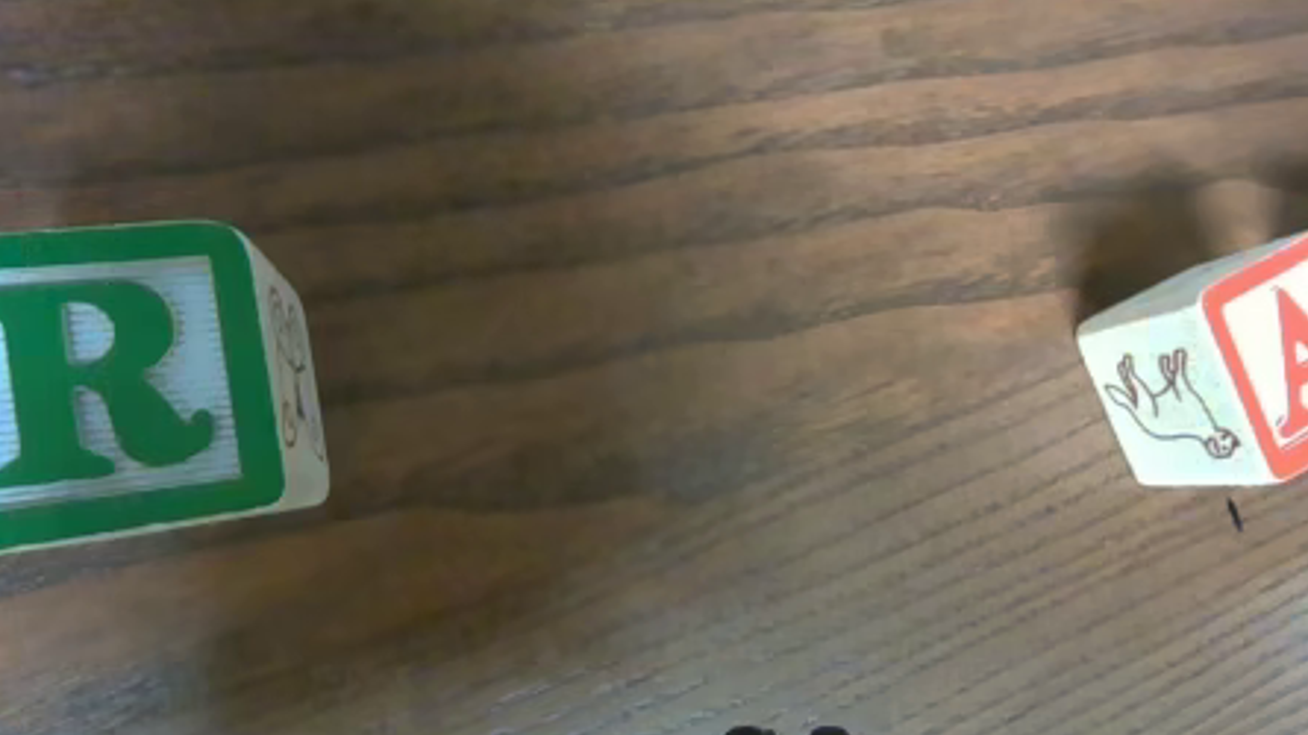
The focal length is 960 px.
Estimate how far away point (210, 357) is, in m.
0.095
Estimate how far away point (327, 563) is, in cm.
12.5
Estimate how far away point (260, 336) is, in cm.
9.6
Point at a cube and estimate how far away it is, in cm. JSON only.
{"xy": [116, 410], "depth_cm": 9.2}
